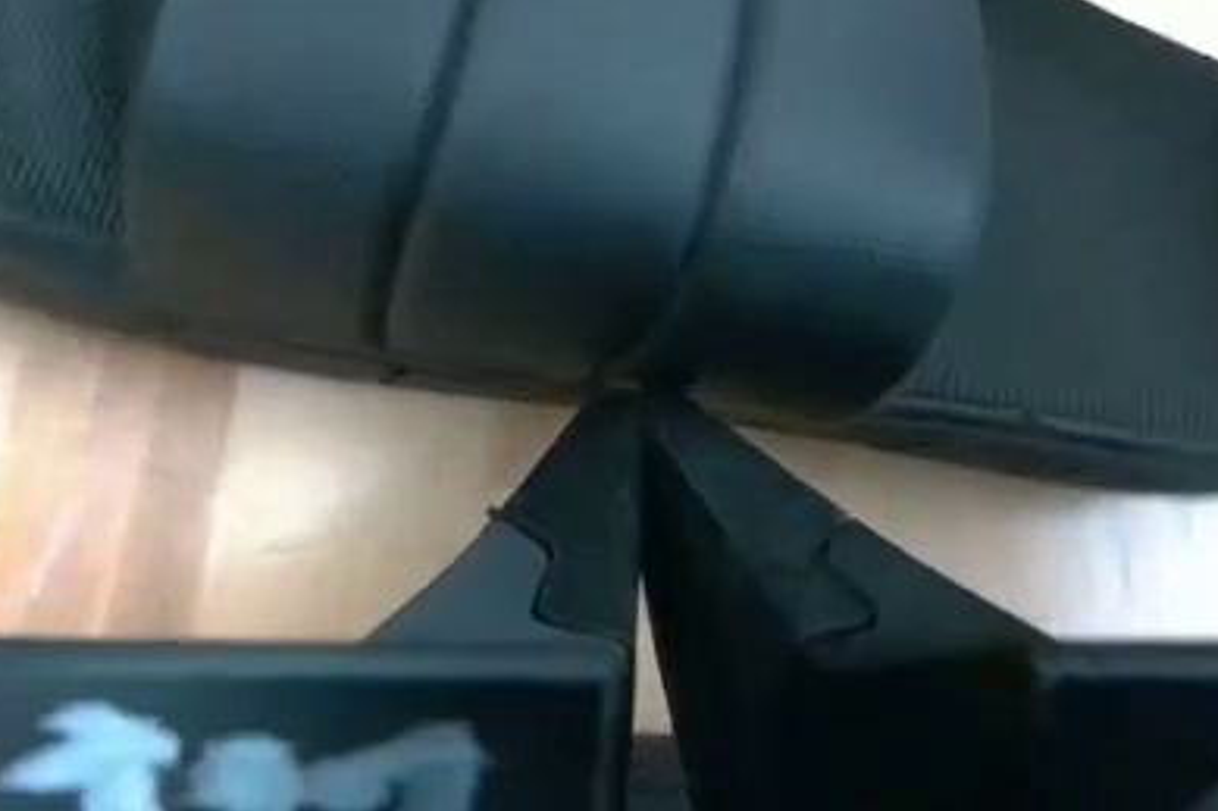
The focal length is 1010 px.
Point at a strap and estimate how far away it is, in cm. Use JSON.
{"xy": [562, 108], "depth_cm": 9.1}
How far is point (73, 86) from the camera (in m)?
0.104
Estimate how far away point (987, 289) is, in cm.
14.1
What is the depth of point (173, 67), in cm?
8.7
